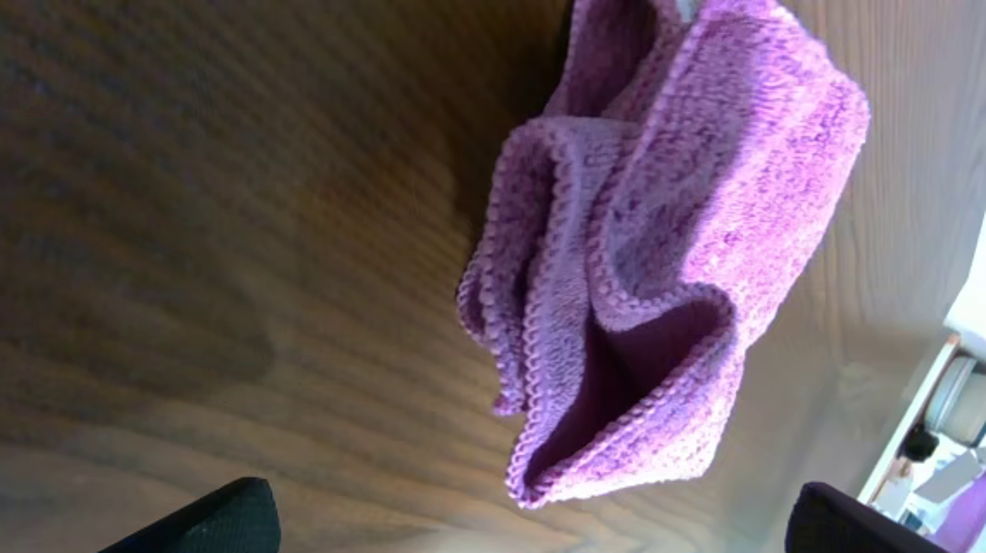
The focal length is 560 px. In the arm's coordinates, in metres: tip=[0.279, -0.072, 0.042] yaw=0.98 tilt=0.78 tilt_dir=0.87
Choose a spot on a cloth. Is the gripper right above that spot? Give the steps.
Cloth: at (669, 180)
Spot straight below the gripper: (353, 364)
Offset right in the image ≈ 0.045 m
Offset up in the image ≈ 0.046 m
Image right, in the arm's axes = (cos(yaw), sin(yaw)) = (cos(0.98), sin(0.98)) = (0.557, 0.830)
Image up, in the arm's axes = (-sin(yaw), cos(yaw)) = (-0.830, 0.557)
Move = offset right · image right + offset up · image up = 0.045 · (0.557, 0.830) + 0.046 · (-0.830, 0.557) = (-0.013, 0.063) m
Goal = tip + move = (0.279, -0.072) + (-0.013, 0.063) = (0.266, -0.009) m
Distance to move = √((-0.013)² + 0.063²) = 0.064 m
Lined up (within 0.02 m)? 0.064 ≥ 0.02, so no
